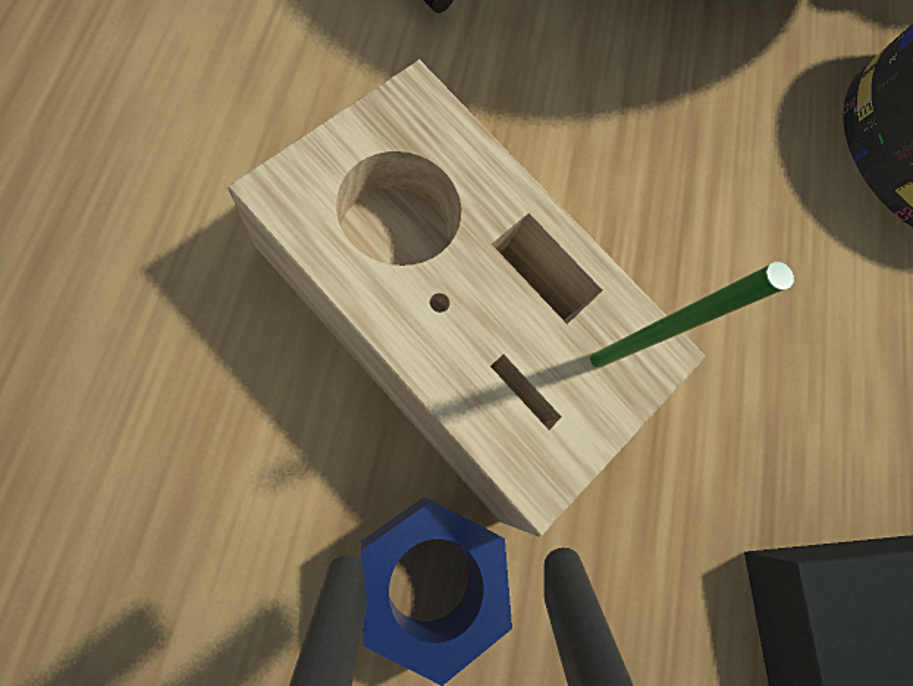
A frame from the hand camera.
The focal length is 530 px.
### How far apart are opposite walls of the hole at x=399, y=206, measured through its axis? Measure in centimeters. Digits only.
3.4

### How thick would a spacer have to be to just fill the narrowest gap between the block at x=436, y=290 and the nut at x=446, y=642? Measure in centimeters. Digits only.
0.4

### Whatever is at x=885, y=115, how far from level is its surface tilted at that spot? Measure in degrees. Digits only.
87

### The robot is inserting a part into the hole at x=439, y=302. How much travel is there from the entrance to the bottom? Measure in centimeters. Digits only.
0.7

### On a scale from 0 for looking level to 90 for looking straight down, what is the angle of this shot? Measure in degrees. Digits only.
73

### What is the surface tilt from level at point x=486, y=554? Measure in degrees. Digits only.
0

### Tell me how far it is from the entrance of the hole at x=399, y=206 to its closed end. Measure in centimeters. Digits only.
2.1

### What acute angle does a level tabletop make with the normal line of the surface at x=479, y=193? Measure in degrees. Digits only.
90

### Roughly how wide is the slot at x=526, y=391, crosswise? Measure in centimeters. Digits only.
0.5

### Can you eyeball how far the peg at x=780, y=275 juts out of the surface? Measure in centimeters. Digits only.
6.3

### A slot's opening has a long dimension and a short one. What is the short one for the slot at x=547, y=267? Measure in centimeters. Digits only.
1.5

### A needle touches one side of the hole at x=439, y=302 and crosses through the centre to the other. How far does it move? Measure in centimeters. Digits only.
0.5

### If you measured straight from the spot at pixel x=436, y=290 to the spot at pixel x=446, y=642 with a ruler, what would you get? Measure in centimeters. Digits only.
9.0

